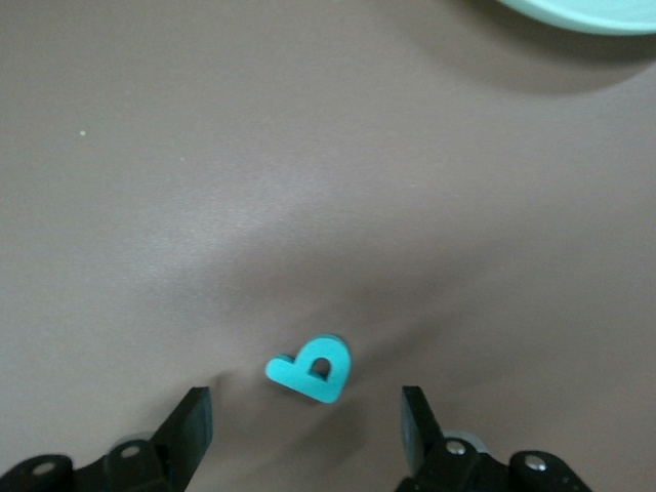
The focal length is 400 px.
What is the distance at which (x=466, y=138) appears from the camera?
0.18 metres

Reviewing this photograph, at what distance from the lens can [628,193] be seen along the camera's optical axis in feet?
0.60

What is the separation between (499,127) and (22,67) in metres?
0.20

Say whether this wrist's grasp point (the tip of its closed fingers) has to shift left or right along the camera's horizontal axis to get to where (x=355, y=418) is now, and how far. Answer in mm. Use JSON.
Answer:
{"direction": "right", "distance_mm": 21}

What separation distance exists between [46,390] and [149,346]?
4.5cm

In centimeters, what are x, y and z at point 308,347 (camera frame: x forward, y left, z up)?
(16.6, 1.0, -4.1)

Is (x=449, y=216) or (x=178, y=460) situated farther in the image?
(x=449, y=216)

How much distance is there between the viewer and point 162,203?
167 mm

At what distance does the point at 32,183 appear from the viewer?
0.16m

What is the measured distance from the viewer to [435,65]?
0.18 meters

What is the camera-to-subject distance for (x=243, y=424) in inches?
6.65

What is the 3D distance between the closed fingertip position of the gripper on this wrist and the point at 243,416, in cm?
2.9

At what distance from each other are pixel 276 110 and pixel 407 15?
0.07 metres

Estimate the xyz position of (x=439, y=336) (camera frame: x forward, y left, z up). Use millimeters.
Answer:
(175, -48, -38)

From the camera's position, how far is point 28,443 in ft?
0.53

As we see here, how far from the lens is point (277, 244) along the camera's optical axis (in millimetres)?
170

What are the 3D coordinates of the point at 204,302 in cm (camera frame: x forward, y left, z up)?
(16.8, 5.4, -2.2)

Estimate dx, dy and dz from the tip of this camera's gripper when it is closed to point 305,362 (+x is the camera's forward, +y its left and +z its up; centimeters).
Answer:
(0.1, 0.0, 1.6)

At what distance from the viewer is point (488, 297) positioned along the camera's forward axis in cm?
17.7

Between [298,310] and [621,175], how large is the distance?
160 mm

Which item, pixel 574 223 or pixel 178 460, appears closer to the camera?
pixel 178 460

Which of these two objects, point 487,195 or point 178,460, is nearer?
point 178,460

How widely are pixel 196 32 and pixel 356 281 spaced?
0.13 m

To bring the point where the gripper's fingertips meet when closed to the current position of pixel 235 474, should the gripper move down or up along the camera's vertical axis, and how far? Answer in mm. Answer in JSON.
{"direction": "down", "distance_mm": 33}

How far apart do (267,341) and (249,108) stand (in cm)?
10.0
